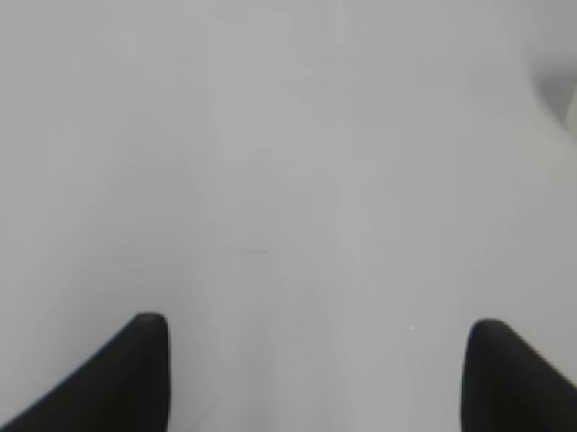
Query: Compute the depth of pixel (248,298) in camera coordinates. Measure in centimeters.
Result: around 37.4 cm
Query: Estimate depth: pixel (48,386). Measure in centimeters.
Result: around 33.8 cm
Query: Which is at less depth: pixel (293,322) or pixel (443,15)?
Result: pixel (293,322)
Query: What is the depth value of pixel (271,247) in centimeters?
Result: around 39.6 cm
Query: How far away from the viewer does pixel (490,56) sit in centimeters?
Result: around 52.4 cm
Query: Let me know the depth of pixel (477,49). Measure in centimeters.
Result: around 52.7 cm
